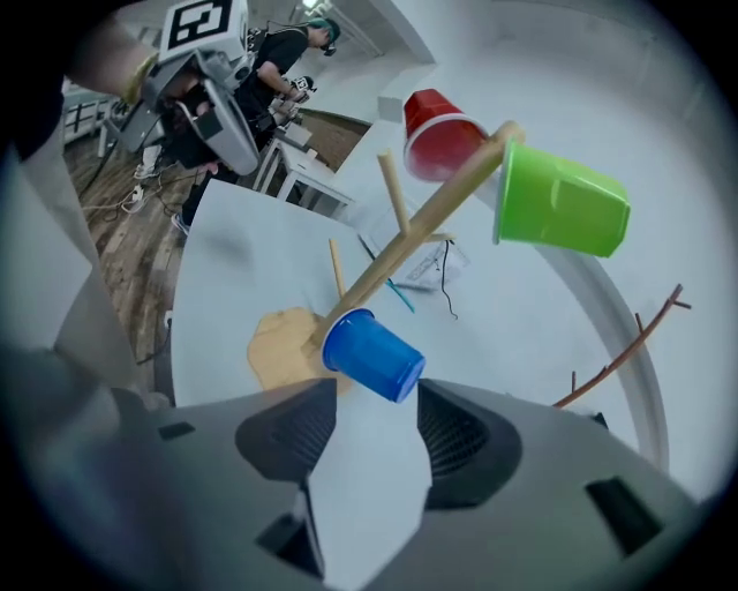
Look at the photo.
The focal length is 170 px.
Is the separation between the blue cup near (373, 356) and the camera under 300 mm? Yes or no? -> Yes
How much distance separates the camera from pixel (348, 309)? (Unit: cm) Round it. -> Pixel (348, 309) sits about 17 cm away.
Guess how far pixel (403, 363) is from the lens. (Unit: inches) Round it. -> Estimated at 5 in.
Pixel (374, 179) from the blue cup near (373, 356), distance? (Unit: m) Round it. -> Just about 1.64 m.
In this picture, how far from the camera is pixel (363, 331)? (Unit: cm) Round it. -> Roughly 15 cm.
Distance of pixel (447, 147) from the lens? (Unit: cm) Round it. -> That's 11 cm.
